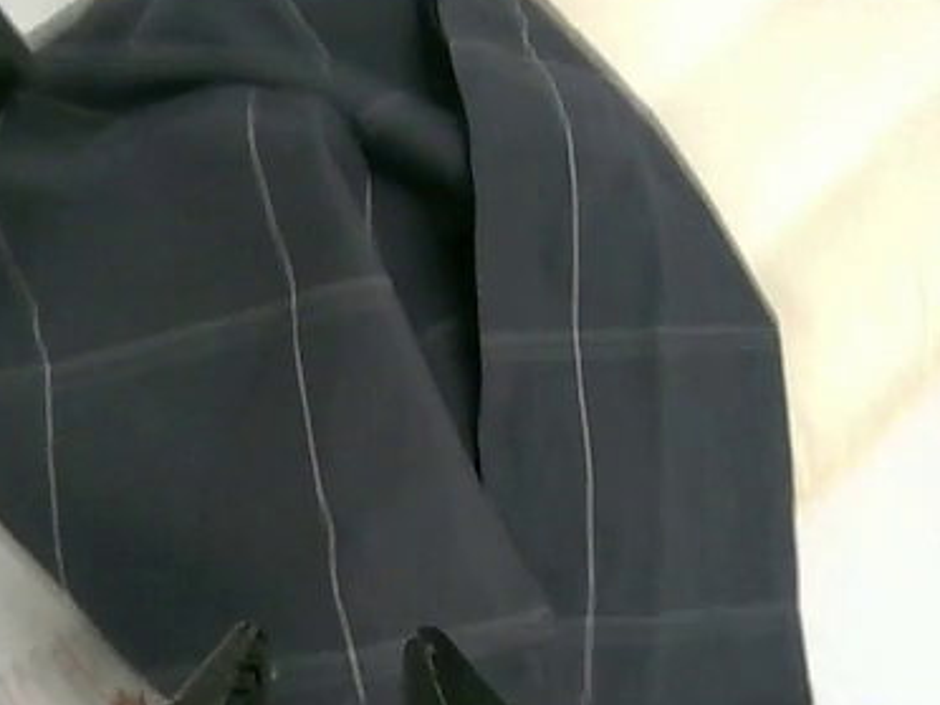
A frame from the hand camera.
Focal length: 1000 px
I need the approach-axis distance from the fingertips to the pillow located at column 888, row 69.
=> 0.260m
which way to nudge the arm for the pillow located at column 888, row 69, left or right
=> Right
